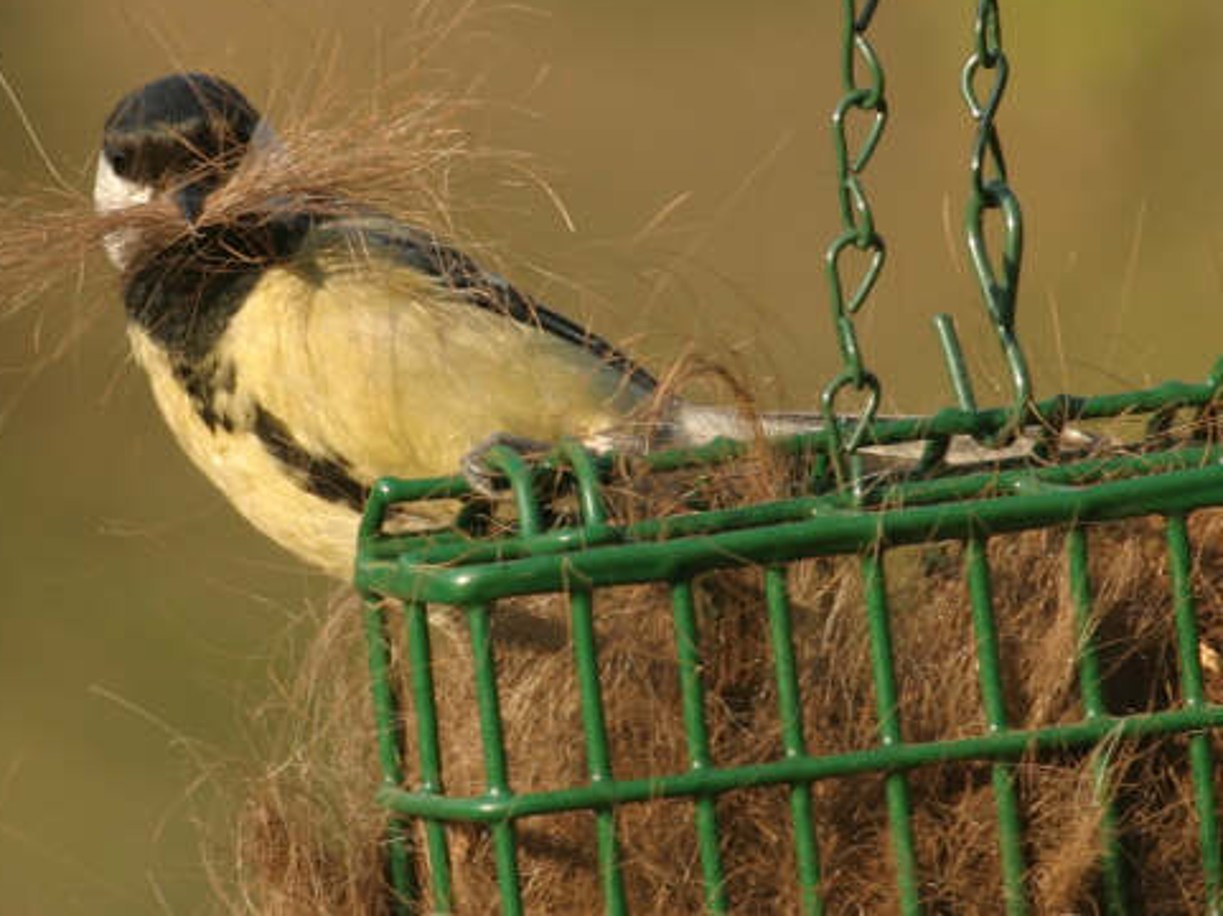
the bird width estimate:
5 cm
the bird distance from lens:
47 cm
